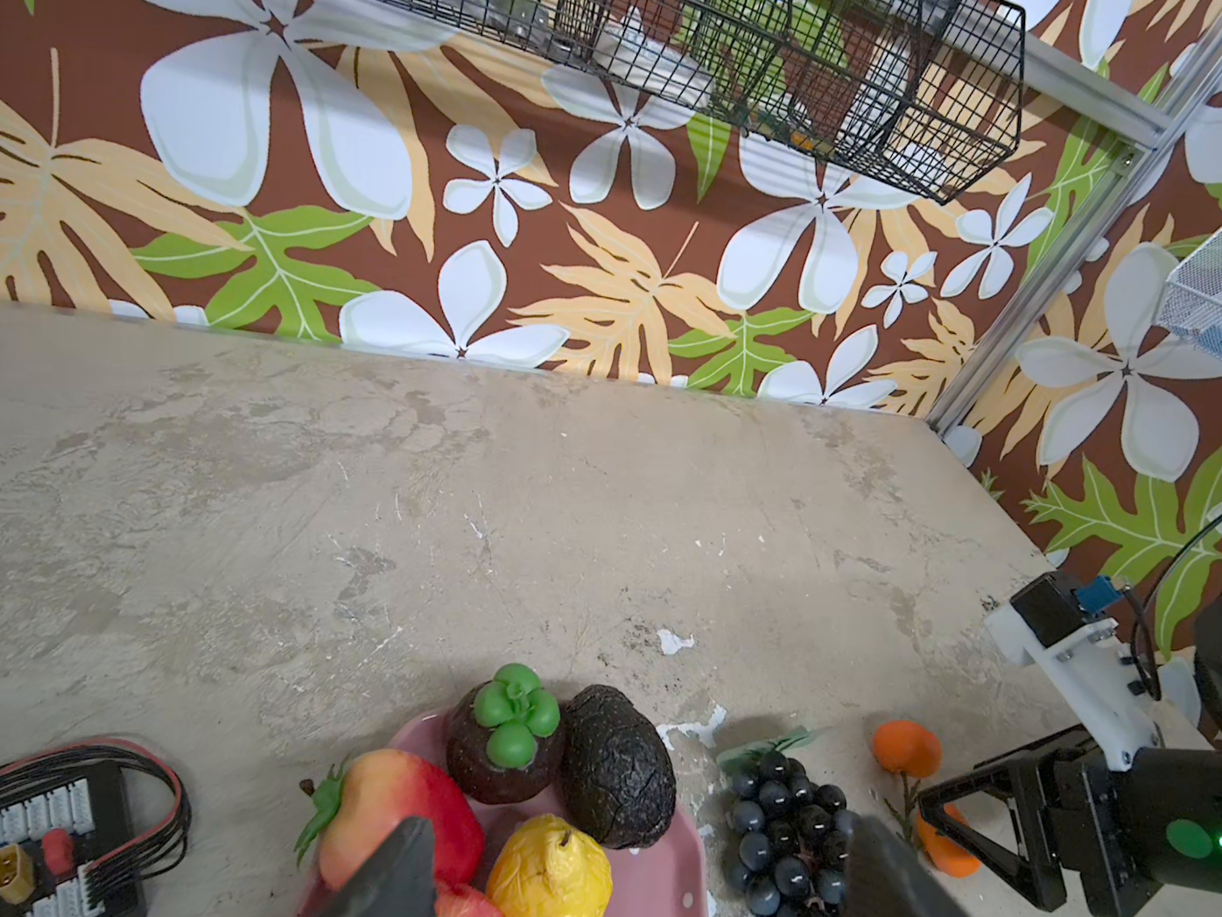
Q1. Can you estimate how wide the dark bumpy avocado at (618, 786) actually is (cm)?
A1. 5.7 centimetres

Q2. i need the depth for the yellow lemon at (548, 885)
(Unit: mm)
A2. 255 millimetres or so.

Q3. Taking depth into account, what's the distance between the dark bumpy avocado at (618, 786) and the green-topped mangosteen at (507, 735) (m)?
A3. Close to 0.060 metres.

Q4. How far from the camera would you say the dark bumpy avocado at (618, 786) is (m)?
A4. Estimated at 0.292 metres.

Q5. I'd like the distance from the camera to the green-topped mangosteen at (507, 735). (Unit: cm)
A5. It's 28.4 centimetres away.

